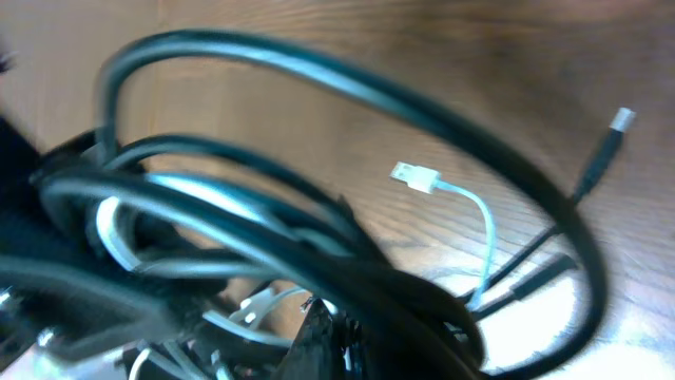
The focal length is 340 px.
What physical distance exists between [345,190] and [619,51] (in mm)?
253

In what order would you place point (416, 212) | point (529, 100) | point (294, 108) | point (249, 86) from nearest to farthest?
1. point (529, 100)
2. point (416, 212)
3. point (294, 108)
4. point (249, 86)

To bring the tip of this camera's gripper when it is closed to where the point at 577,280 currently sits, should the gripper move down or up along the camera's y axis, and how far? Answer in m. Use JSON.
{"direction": "down", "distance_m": 0.027}

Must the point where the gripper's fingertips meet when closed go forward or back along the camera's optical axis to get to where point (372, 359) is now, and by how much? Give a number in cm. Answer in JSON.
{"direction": "back", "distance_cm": 3.3}

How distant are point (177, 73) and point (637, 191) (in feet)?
2.60

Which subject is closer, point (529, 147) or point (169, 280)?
point (169, 280)

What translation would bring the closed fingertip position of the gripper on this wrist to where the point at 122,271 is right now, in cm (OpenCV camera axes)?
(-6.0, -1.1, 0.2)

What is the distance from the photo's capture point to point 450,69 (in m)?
0.29

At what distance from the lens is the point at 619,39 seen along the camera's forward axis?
214 mm

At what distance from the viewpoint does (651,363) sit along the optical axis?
0.20m

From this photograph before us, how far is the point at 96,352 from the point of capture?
122mm

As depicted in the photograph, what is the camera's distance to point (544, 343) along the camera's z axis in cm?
23.9

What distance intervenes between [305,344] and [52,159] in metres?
0.13

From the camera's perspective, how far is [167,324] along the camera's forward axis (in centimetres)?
9.7

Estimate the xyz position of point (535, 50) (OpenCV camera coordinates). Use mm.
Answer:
(147, -101, 248)

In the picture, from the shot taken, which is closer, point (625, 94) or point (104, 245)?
point (104, 245)

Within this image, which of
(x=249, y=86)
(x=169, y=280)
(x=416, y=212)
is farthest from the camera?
(x=249, y=86)

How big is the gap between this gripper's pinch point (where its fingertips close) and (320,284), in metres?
0.03

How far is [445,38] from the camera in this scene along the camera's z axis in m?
0.30

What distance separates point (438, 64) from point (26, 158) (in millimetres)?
290

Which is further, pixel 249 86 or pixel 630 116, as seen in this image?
pixel 249 86

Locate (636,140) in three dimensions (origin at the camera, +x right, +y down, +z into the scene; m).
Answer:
(0.185, -0.029, 0.207)

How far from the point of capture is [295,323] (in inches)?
17.14

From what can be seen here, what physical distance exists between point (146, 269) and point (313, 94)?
354 mm

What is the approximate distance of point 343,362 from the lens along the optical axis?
0.201 feet

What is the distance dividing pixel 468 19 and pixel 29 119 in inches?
33.30

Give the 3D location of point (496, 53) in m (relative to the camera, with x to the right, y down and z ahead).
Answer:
(0.128, -0.106, 0.268)
